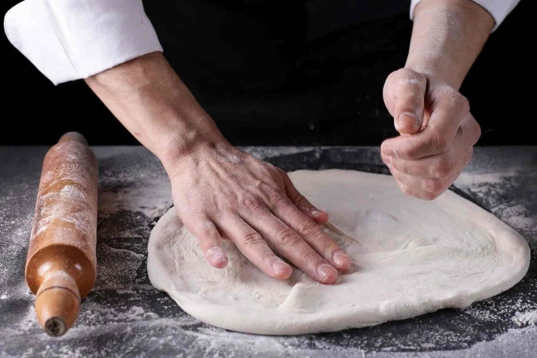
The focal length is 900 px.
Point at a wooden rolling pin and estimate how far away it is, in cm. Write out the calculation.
Pixel: (63, 233)
Edge pixels: (54, 335), (74, 132)
Apparent span = √((74 − 54)² + (335 − 132)²) = 204 px
Physical span ≈ 19.0 cm
Distance from the camera = focal length × physical span ÷ apparent span = 900 × 19.0 ÷ 204 = 83.8 cm
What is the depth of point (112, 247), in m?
0.952
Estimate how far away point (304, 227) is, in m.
0.915
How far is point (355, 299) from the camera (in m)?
0.837
